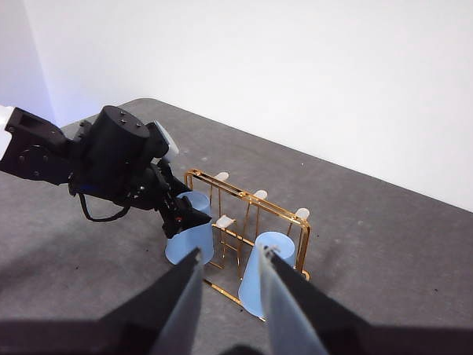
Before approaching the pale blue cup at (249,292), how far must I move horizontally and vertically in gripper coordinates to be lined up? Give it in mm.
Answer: right by 18 / down by 252
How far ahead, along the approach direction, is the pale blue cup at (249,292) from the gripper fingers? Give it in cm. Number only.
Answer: 30.3
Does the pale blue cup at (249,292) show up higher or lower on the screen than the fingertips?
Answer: lower
